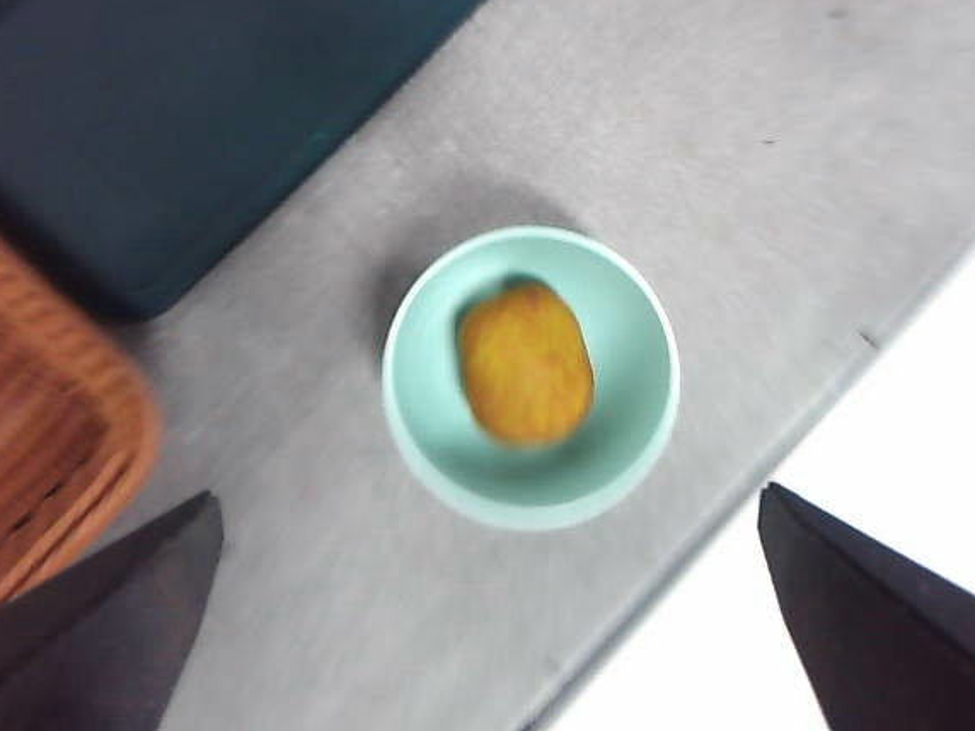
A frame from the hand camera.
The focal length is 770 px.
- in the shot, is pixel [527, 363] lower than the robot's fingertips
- No.
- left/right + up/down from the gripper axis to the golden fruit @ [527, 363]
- 13mm right, 59mm down.
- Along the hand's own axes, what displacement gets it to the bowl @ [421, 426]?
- 31mm left, 85mm down, 186mm forward.
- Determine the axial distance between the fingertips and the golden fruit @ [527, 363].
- 192mm.
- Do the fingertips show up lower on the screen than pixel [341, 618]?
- No.
